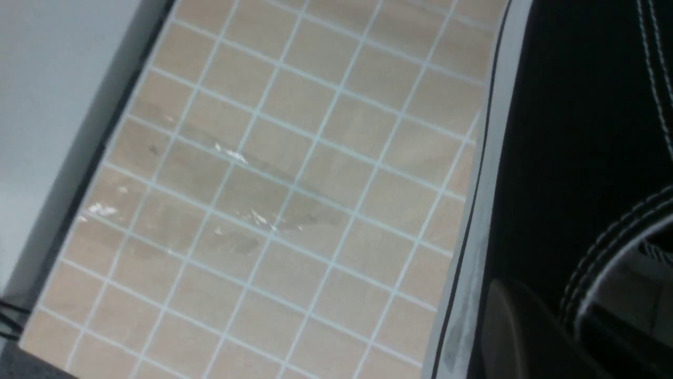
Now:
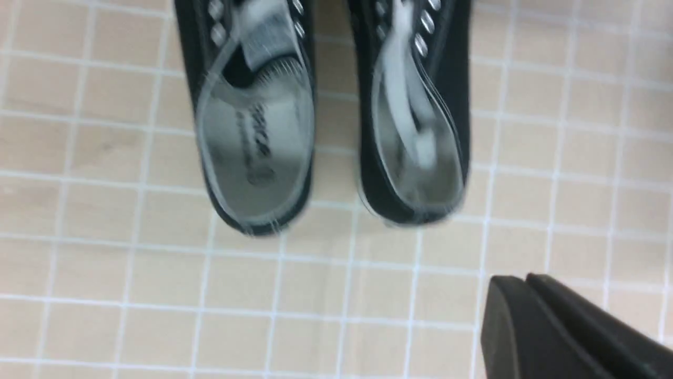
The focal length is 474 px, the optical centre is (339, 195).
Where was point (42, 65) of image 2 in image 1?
[282, 131]
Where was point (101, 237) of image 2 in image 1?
[286, 297]
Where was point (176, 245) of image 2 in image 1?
[346, 327]
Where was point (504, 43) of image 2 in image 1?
out of view
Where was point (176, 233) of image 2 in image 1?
[350, 316]
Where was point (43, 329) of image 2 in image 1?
[216, 359]
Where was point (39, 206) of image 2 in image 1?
[244, 253]
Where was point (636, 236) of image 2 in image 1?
out of view
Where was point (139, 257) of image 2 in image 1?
[312, 326]
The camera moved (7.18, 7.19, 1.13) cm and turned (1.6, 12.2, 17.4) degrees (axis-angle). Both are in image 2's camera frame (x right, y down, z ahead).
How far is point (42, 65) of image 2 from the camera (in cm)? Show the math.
In image 1: (282, 131)
Lens distortion: small
With the camera's turn undone = (282, 131) rotated by (-1.6, -12.2, -17.4) degrees = (161, 178)
Parallax in x = 161 − 42 = 119 px
Pixels from centre = 161 − 339 = -178 px
Depth = (focal length × move right − pixels from centre × move ahead) ÷ parallax = (474 × 7.18 − (-178) × 1.13) ÷ 119 = (3403.32 − (-201.14)) ÷ 119 = 3604.46 ÷ 119 = 30.3 cm
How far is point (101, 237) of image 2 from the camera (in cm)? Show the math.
In image 1: (286, 297)
Lens distortion: small
With the camera's turn undone = (286, 297) rotated by (-1.6, -12.2, -17.4) degrees = (218, 343)
Parallax in x = 218 − 101 = 117 px
Pixels from centre = 218 − 339 = -121 px
Depth = (focal length × move right − pixels from centre × move ahead) ÷ parallax = (474 × 7.18 − (-121) × 1.13) ÷ 117 = (3403.32 − (-136.73)) ÷ 117 = 3540.05 ÷ 117 = 30.3 cm
